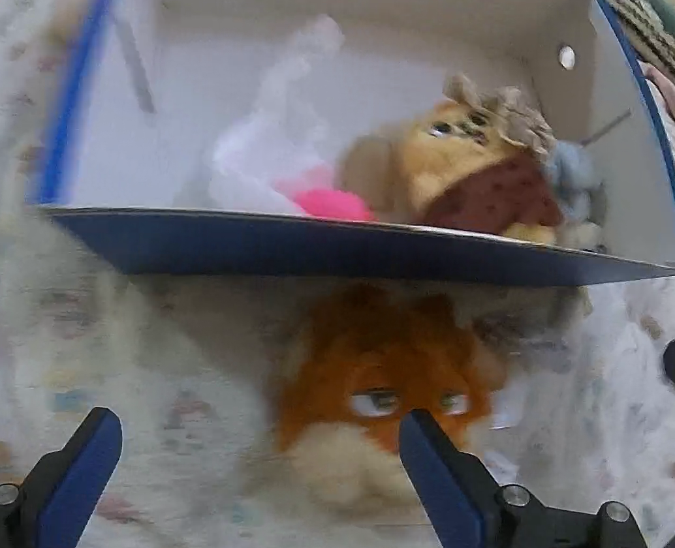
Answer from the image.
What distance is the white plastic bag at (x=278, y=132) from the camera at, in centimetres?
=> Close to 22.1 cm.
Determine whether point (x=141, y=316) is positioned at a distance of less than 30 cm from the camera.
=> yes
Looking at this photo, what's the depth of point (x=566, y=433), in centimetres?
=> I'd estimate 23.5 cm.
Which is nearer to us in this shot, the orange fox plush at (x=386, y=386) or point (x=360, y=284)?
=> The orange fox plush at (x=386, y=386) sits closer.
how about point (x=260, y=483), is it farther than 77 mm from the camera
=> yes
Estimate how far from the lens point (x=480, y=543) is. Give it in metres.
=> 0.062 m or so.
